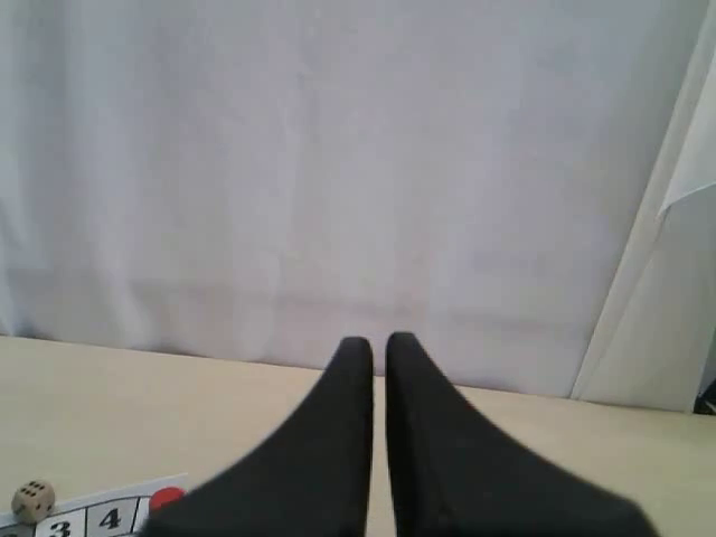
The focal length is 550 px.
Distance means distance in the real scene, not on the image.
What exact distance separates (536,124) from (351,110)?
0.780ft

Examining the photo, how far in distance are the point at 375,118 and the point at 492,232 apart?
226 mm

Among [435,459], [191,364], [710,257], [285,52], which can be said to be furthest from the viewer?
[191,364]

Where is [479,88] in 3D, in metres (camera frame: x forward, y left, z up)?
(0.698, -0.154, 0.199)

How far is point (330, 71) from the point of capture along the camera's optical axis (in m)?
0.699

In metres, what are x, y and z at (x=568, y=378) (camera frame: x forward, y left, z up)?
(0.843, -0.321, -0.200)

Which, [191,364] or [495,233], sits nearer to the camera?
[495,233]

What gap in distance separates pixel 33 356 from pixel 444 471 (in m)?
0.919

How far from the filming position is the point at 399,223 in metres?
0.769

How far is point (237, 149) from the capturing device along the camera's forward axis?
746 mm

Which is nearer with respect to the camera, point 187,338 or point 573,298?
point 573,298

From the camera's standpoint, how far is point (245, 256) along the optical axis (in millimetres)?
803

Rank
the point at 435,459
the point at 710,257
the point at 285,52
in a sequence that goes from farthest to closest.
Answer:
the point at 710,257
the point at 285,52
the point at 435,459

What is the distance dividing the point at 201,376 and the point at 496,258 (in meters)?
0.462

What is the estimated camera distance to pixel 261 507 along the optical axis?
57 millimetres

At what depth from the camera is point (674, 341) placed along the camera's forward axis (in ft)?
2.639

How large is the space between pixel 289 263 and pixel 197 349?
0.707 feet

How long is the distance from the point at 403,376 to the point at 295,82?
66.1cm

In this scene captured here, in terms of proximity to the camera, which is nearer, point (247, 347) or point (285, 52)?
point (285, 52)

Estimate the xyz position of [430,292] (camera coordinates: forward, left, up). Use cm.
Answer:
(80.5, -10.7, -6.6)

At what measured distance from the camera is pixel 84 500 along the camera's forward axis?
0.584 metres

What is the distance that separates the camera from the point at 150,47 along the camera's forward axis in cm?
70.6

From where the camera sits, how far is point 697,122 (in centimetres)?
63.4
